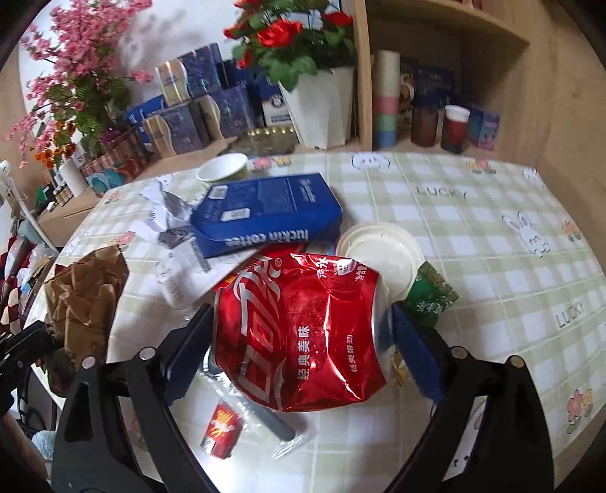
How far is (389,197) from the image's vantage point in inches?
12.77

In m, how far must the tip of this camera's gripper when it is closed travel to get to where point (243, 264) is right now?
0.12

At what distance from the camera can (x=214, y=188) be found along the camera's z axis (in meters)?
0.29

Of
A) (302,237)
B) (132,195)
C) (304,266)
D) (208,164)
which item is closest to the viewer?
(304,266)

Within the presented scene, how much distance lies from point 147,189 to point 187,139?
1.531 ft

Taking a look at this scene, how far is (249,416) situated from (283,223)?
0.18 metres

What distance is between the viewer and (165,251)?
300 millimetres

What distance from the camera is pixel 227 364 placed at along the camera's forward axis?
3.56 inches

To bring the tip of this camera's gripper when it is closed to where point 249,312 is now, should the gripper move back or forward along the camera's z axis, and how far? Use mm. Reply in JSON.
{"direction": "back", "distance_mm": 27}

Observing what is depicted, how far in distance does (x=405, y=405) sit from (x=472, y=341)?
0.294 ft

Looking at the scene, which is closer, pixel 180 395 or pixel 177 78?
pixel 180 395

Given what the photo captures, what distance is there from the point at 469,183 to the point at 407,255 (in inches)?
9.97

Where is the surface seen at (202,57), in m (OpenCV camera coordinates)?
(-0.294, -0.537, 0.467)

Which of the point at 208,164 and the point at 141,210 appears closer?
the point at 208,164

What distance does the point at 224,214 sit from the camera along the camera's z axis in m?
0.23

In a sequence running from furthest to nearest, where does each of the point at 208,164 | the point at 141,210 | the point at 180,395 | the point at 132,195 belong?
1. the point at 132,195
2. the point at 141,210
3. the point at 208,164
4. the point at 180,395

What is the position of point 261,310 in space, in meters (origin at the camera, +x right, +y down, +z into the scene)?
(-0.020, 0.032, 0.107)

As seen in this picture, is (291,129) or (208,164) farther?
(291,129)

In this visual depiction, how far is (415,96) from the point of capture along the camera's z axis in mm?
530

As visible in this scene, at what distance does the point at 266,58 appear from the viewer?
33.7 cm

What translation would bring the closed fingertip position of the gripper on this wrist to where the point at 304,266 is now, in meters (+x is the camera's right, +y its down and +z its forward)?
(-0.001, -0.023, 0.002)

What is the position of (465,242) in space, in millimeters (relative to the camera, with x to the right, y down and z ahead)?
(207, -1, 247)

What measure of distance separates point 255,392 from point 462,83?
0.94 m

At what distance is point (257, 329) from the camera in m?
0.10

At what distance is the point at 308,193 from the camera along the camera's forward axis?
25.7cm

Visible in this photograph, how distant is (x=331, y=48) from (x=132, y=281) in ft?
1.72

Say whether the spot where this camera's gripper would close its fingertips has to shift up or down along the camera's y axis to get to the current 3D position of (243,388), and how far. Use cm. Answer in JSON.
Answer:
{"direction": "down", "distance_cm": 3.0}
